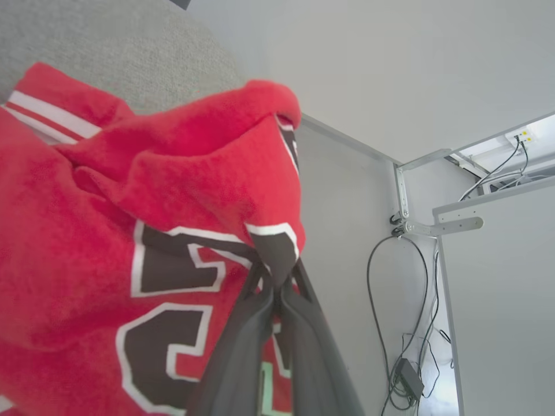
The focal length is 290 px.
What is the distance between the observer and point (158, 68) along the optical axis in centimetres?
26.0

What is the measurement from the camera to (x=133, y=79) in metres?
0.239

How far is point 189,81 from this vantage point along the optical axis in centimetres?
28.3

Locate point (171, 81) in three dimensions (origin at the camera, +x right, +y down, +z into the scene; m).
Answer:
(-0.100, -0.119, 0.267)

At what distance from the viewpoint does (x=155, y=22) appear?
275mm

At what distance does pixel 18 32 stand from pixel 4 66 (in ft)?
0.107

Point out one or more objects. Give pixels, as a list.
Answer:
- garment [77,231]

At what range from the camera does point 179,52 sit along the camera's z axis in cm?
28.6

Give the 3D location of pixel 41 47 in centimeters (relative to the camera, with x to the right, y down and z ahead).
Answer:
(-17.0, -11.6, 19.5)

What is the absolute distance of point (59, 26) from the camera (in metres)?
0.209

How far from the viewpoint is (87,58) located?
0.216m

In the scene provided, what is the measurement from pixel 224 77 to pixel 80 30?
0.143 m

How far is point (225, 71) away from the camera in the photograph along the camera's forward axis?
330mm
